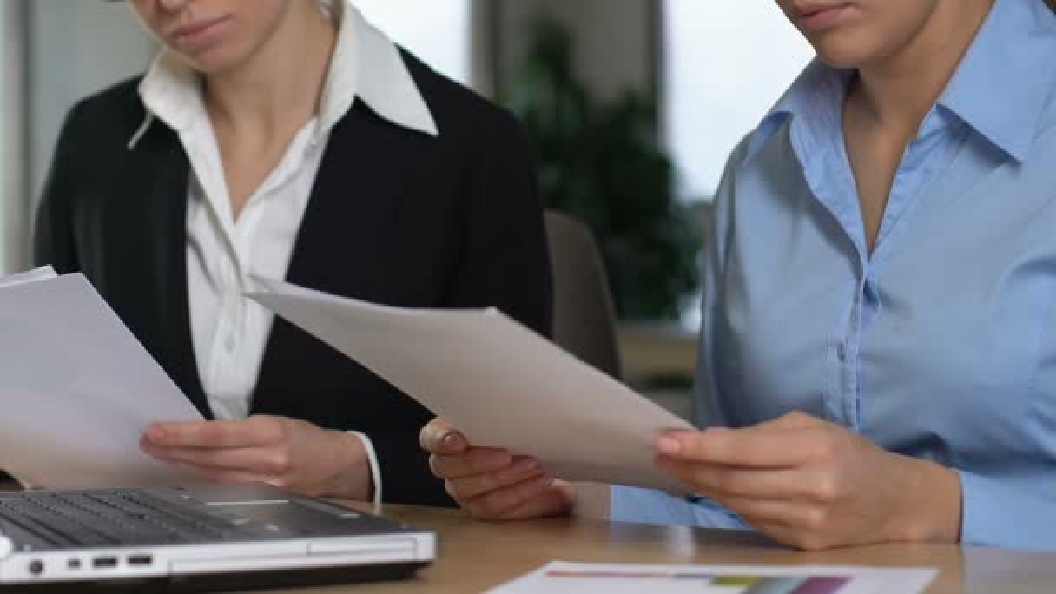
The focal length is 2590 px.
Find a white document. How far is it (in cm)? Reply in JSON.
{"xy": [492, 384], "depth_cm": 144.6}
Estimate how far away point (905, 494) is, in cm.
148.6
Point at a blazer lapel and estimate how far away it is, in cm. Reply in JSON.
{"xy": [344, 233], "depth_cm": 202.7}
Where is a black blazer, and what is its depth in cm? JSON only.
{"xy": [337, 249], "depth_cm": 202.3}
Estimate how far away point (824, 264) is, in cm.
170.3
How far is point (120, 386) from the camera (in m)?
1.620
